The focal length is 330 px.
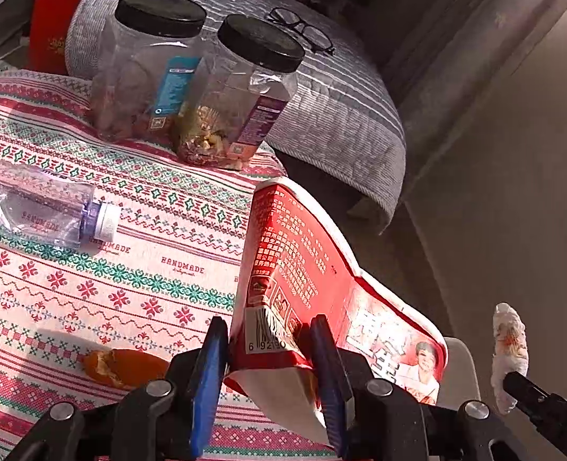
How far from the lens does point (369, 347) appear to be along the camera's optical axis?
14.4 cm

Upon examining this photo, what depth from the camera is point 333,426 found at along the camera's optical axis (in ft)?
0.251

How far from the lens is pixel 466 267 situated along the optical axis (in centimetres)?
74.7

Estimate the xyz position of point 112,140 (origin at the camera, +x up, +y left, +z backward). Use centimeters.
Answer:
(10.4, 19.0, -31.9)

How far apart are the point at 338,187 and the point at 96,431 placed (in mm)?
532

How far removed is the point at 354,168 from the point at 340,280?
14.88 inches

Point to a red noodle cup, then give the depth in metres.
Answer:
[302,278], 0.126 metres

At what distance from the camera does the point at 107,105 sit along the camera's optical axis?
0.288 meters

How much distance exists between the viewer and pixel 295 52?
300 mm

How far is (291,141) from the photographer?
47.1 cm

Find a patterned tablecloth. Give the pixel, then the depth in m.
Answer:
(11, 299), 0.187 m

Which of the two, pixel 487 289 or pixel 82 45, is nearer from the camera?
pixel 82 45

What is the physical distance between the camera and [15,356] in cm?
16.8

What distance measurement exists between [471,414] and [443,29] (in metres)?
0.724

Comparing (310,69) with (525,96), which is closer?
(310,69)

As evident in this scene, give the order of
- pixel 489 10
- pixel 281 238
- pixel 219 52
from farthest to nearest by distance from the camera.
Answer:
pixel 489 10
pixel 219 52
pixel 281 238

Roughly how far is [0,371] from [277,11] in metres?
0.601

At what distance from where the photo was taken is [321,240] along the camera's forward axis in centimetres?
14.5

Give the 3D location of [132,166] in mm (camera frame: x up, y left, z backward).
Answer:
(70, 160, -316)
